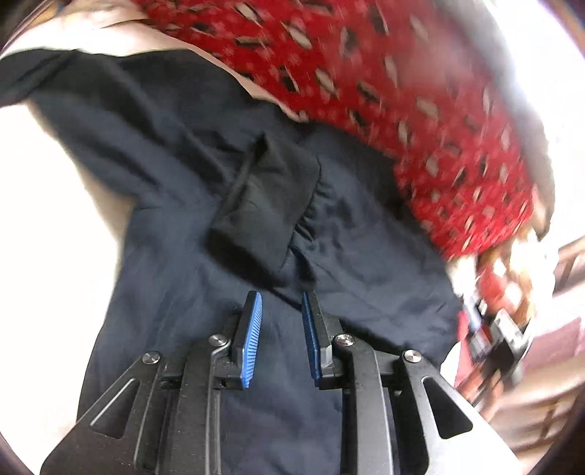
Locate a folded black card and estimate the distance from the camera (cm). No folded black card in view, so I can't say.
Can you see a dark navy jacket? yes
